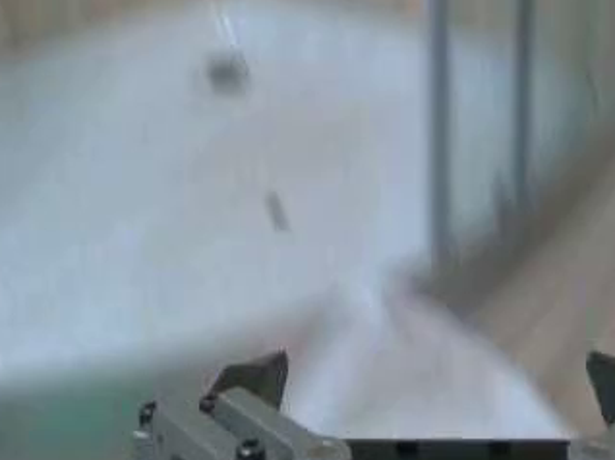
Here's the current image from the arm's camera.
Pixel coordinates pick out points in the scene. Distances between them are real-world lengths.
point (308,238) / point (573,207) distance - 270 mm
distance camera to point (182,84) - 986 mm
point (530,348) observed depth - 550 mm
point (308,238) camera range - 667 mm
